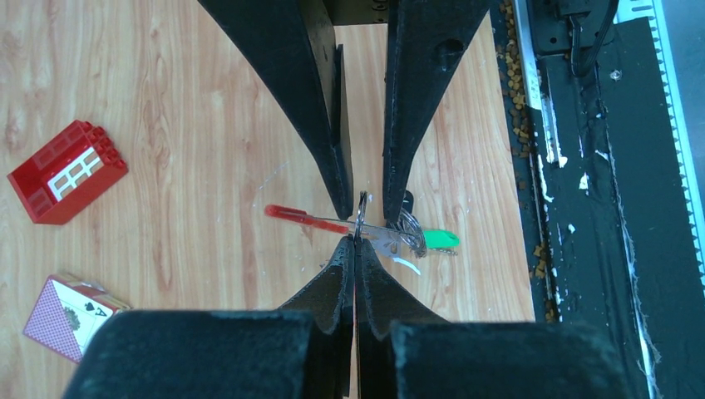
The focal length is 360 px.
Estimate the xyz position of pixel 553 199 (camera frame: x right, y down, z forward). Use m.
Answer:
(0.180, -0.003, 0.331)

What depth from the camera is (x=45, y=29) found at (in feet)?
1.415

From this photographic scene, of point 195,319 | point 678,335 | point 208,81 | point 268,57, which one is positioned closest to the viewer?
point 195,319

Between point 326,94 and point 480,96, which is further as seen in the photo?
point 480,96

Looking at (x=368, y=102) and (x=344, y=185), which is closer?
(x=344, y=185)

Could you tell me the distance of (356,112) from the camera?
366 mm

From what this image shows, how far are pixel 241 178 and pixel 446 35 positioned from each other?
32.4 centimetres

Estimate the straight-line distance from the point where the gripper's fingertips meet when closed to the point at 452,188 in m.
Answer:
0.217

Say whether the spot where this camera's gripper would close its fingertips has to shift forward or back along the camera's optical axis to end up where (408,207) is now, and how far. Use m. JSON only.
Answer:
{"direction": "forward", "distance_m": 0.194}

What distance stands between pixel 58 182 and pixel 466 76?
460 millimetres

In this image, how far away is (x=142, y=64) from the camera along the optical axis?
40.7cm

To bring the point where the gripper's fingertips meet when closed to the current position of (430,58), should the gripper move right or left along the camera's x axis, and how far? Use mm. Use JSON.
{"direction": "right", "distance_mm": 19}

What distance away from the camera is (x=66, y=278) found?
1.225ft

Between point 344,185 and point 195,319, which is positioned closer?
point 195,319

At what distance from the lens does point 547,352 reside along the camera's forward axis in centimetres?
3.2

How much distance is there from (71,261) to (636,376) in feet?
1.849

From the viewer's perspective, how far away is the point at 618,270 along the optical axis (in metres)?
0.315

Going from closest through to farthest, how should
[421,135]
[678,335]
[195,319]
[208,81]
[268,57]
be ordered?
[195,319], [268,57], [421,135], [678,335], [208,81]

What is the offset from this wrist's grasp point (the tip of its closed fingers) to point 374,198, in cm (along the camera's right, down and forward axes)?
(1.7, -2.2, 20.3)

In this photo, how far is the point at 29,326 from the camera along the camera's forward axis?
0.363 metres

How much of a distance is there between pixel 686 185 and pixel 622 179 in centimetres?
5.2

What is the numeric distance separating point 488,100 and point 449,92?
0.038 metres

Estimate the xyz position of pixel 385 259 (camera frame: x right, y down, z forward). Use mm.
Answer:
(25, 54, 345)

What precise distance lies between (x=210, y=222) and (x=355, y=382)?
344 mm

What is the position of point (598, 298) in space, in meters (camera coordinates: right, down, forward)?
(0.212, 0.084, 0.315)

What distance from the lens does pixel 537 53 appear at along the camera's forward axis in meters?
0.348

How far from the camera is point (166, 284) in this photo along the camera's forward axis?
1.217 feet
